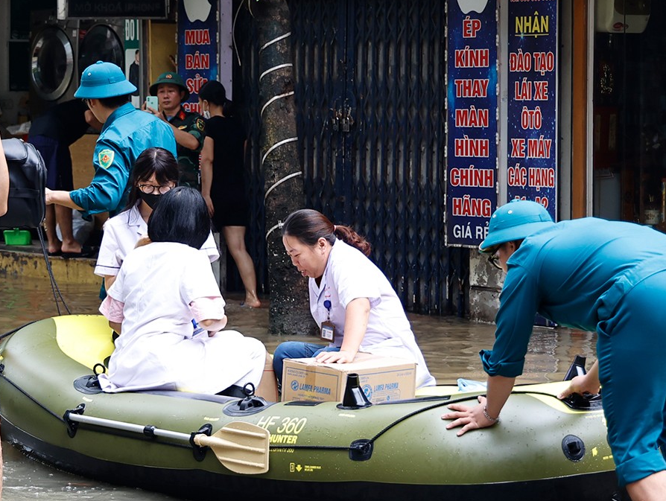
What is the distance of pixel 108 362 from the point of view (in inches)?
518

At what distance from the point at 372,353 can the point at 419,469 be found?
1.89 m

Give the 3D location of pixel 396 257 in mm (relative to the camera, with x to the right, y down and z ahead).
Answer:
(472, 55, 20459)

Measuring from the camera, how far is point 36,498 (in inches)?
449

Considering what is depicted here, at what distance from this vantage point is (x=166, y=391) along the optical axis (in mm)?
11501

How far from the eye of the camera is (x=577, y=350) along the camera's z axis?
1736cm

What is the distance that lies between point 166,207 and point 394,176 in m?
9.04

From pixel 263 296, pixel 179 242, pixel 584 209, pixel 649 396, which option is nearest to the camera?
pixel 649 396

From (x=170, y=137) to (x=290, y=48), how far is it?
13.0 feet

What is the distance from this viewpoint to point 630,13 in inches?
726

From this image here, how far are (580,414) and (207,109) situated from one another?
11.4m

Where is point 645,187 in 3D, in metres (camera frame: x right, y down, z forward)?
(2.12, -0.43, 18.78)

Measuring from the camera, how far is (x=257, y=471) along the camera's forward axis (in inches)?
409

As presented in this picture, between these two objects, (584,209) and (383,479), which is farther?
(584,209)

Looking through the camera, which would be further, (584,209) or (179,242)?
(584,209)

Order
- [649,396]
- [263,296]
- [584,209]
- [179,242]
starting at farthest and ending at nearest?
[263,296] → [584,209] → [179,242] → [649,396]

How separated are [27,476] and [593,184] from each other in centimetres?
733

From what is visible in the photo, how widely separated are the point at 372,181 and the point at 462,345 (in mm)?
3437

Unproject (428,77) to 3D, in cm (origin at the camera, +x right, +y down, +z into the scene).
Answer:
(69, -125, 1993)

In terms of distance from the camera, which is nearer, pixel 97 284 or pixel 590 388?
pixel 590 388

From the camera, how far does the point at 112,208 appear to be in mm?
14031

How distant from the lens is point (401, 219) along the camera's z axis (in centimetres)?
2035

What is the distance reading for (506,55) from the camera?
61.5 ft
